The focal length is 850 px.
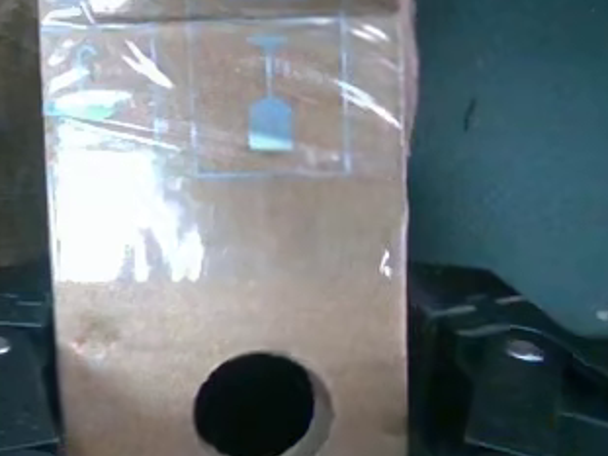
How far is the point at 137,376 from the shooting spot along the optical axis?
12.9 cm

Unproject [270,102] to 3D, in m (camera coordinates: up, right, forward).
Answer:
(0.019, -0.005, 0.128)

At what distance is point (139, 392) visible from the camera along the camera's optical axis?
0.129 metres

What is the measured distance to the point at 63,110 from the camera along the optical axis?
125 millimetres

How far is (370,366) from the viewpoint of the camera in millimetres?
133

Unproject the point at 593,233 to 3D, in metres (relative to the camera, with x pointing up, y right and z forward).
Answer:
(-0.002, 0.106, 0.342)

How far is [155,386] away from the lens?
0.424 feet

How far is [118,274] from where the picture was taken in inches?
5.01

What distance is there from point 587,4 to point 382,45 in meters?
0.231

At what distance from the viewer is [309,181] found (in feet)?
0.425

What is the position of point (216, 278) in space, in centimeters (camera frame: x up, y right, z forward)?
(-0.8, -1.4, 12.9)

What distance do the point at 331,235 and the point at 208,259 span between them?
19 mm

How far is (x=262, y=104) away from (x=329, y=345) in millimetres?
38

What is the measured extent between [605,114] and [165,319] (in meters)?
0.252

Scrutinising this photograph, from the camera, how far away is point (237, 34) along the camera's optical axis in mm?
126

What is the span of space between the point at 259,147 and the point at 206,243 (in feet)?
0.054

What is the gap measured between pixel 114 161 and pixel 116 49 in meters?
0.017

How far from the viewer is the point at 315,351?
0.132m
